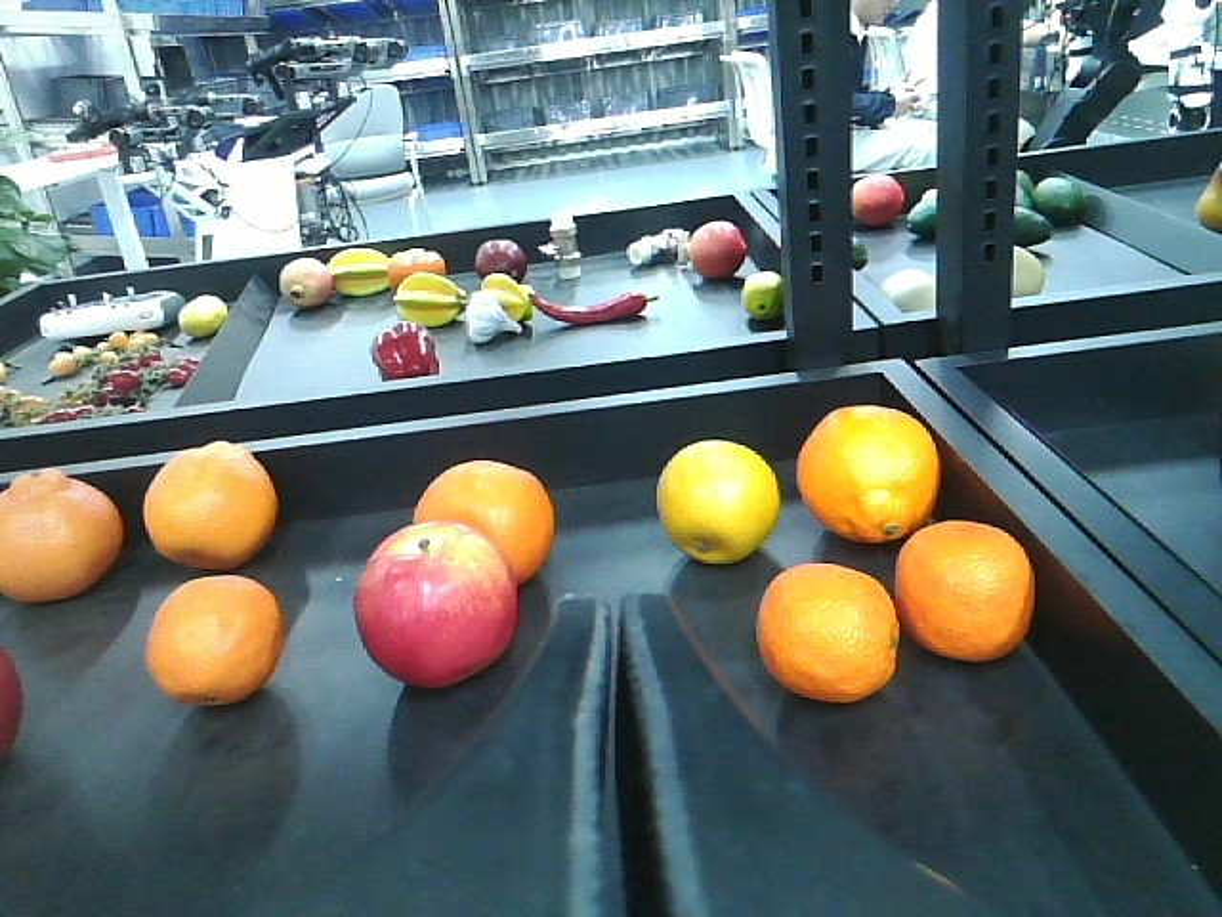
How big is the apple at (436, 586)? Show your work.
True span ≈ 9.7 cm
Edges: (436, 522), (436, 686)
Span in pixels = 686 - 522 = 164 px
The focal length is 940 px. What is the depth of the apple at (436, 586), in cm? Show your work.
Distance from the camera = focal length × true span / span in pixels = 940 × 9.7 / 164 = 55.6 cm
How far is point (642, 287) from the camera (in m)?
1.33
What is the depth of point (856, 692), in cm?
48.4
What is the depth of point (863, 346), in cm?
87.2
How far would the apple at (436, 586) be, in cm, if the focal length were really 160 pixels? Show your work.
Distance from the camera = focal length × true span / span in pixels = 160 × 9.7 / 164 = 9.5 cm
